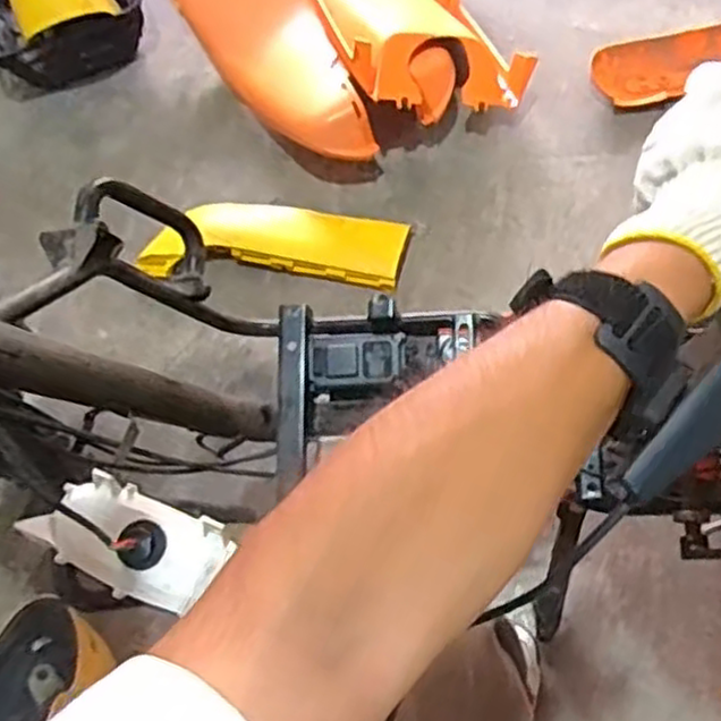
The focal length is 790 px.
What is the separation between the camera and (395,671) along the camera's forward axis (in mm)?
247

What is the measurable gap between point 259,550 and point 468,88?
3.477 ft

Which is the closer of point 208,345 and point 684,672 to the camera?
point 684,672

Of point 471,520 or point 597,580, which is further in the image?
point 597,580

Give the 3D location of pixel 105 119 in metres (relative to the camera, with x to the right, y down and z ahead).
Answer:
(-0.406, -0.392, 1.364)

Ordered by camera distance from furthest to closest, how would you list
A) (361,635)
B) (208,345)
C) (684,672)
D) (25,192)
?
1. (25,192)
2. (208,345)
3. (684,672)
4. (361,635)

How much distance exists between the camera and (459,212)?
1.186 meters

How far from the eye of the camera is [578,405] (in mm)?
278

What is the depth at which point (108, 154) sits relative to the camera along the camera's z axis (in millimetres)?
1344

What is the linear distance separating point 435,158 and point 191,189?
37.9 cm

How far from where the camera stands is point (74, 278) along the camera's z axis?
0.653 meters

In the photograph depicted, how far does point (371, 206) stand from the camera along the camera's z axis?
3.980ft

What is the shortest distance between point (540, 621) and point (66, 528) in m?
0.586

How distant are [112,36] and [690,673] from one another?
1.280m

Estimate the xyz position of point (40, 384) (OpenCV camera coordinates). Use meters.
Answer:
(-0.225, 0.018, 0.600)

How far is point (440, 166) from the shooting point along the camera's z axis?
1222 mm

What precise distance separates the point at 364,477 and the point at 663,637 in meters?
0.777

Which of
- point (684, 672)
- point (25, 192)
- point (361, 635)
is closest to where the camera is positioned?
point (361, 635)

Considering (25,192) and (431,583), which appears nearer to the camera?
(431,583)

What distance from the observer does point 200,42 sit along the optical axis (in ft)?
4.449

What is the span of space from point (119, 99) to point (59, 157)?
0.459 ft

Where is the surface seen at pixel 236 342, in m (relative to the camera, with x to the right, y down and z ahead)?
(-0.169, -0.023, 1.152)

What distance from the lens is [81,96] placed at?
1373 mm
